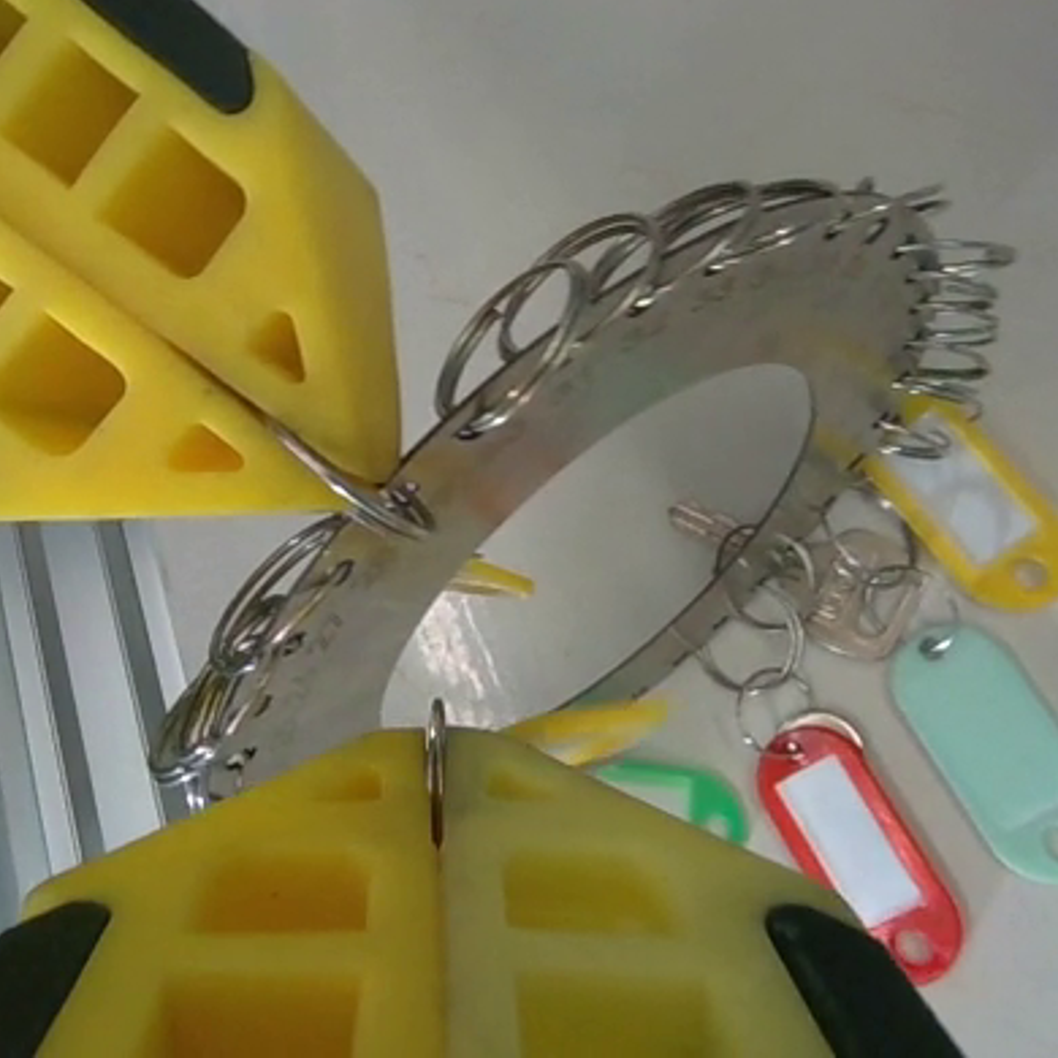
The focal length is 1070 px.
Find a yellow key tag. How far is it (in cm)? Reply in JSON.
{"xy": [991, 530], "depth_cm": 20.8}
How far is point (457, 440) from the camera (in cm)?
11.1
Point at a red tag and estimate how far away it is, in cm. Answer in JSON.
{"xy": [823, 798], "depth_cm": 20.7}
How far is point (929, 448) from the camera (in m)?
0.215
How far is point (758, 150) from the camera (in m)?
0.251
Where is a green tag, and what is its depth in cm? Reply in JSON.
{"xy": [1040, 807], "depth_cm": 19.3}
